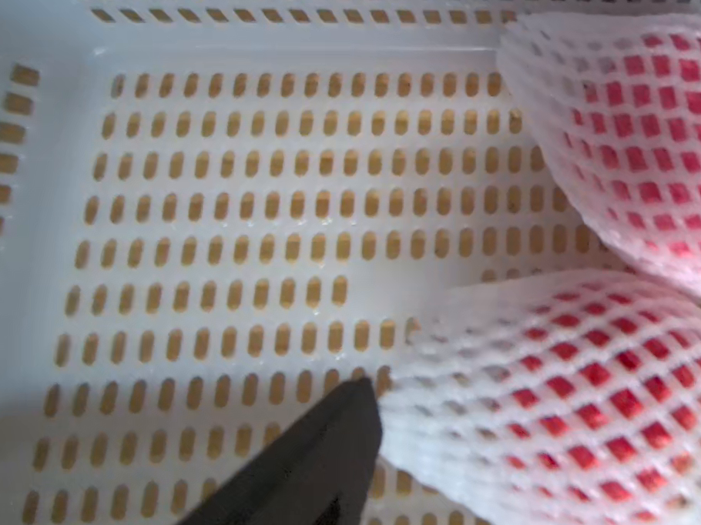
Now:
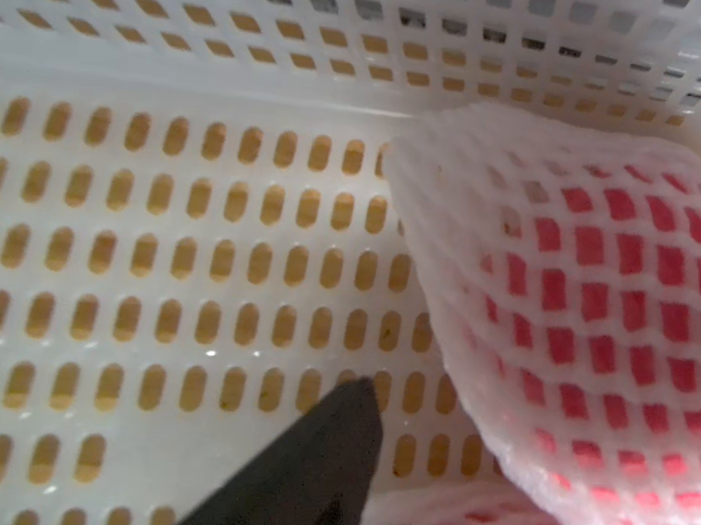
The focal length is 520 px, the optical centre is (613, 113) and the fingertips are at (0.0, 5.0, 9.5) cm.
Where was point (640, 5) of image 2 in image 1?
out of view
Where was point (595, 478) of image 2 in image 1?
[672, 238]
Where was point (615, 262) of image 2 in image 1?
[658, 100]
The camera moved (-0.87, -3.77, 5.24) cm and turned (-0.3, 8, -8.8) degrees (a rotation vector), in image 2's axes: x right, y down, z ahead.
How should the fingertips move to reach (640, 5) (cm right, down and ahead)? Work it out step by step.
Same point in image 1: out of view, so can't triangulate
Estimated depth ≈ 12.4 cm
Right of the camera ≈ 0.6 cm
Down from the camera ≈ -2.4 cm
Offset = (right, down, depth) − fingertips = (0.6, -2.4, 12.4) − (0.0, 5.0, 9.5) = (0.6, -7.4, 2.9) cm
Between the fingers? no
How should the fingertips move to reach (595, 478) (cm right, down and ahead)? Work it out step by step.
Same point in image 1: (672, 238)
Lens distortion: small
Without the rotation = (672, 238) rotated by (0.3, -8, 8.8) degrees = (580, 237)
Disparity in y = 237 − 478 = -241 px
Pixels from centre = 237 − 113 = 124 px
Depth = (focal length × move down − pixels from centre × move ahead) ÷ disparity = (520 × (-3.77) − 124 × 5.24) ÷ (-241) = (-1960.4 − 649.76) ÷ (-241) = -2610.16 ÷ (-241) = 10.8 cm
Right of the camera ≈ -0.4 cm
Down from the camera ≈ 7.1 cm
Offset = (right, down, depth) − fingertips = (-0.4, 7.1, 10.8) − (0.0, 5.0, 9.5) = (-0.4, 2.1, 1.3) cm
Between the fingers? no
